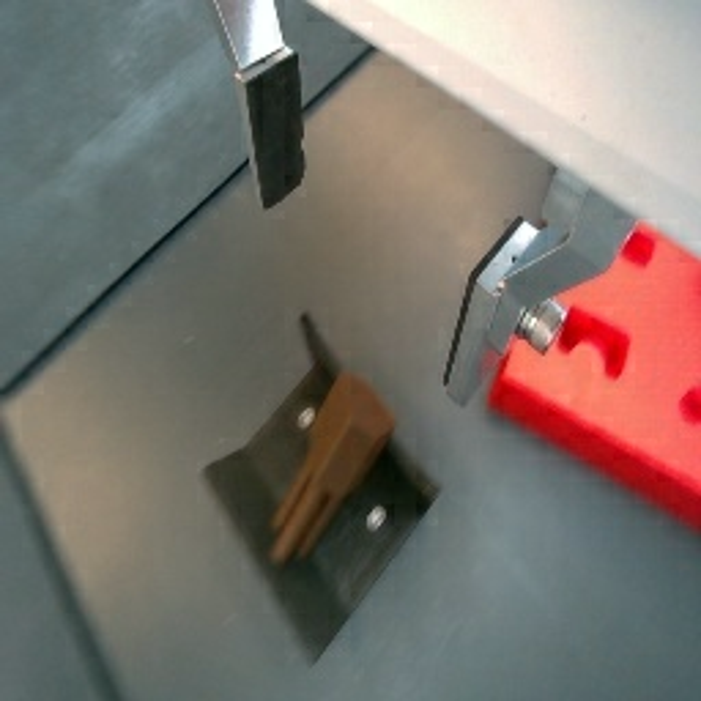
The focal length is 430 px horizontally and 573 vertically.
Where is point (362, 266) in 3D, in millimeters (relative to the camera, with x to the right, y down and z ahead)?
(18, -54, 372)

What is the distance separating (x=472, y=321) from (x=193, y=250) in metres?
0.33

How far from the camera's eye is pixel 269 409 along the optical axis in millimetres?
341

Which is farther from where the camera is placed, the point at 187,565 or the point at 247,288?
the point at 247,288

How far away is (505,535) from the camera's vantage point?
0.993 ft

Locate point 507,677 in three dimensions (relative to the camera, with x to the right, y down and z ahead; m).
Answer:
(0.109, 0.161, 0.278)

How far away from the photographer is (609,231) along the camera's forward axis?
0.08 m

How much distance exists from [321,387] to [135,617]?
0.602 ft

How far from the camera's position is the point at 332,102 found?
0.43 m

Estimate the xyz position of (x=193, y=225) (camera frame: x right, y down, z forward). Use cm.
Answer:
(-13.9, -8.7, 39.7)

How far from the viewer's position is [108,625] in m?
0.30

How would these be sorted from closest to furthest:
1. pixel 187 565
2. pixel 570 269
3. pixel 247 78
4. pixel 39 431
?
pixel 570 269
pixel 247 78
pixel 187 565
pixel 39 431

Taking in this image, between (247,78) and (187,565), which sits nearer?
(247,78)

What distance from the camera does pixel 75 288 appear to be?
14.41 inches

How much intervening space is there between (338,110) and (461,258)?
0.557 ft

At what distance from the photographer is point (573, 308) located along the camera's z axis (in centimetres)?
29.5

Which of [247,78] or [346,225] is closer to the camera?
[247,78]

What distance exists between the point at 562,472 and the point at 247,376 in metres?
0.25

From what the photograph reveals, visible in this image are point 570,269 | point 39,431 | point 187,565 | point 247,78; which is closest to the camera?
point 570,269

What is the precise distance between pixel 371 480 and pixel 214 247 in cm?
21.1

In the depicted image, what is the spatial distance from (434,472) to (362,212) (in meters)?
0.18

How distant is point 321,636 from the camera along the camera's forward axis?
26.7cm

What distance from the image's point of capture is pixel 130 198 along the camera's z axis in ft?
1.22
